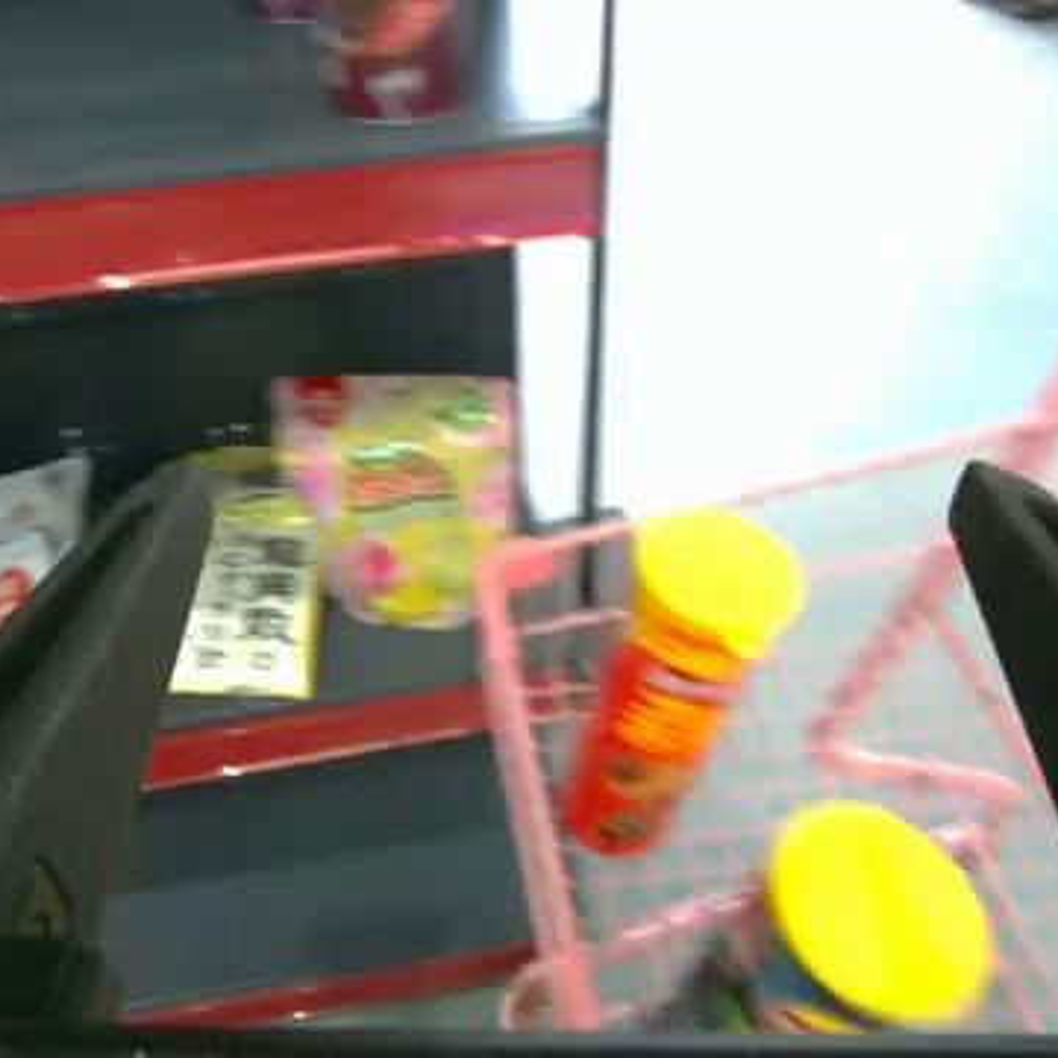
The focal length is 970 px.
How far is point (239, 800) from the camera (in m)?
1.098
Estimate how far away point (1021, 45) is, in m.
2.902
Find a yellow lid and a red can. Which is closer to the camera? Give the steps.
Yellow lid: at (880, 912), depth ≈ 29.9 cm
Red can: at (365, 60), depth ≈ 42.6 cm
Comparison: 29.9 < 42.6
Answer: yellow lid
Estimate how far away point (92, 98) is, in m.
0.485
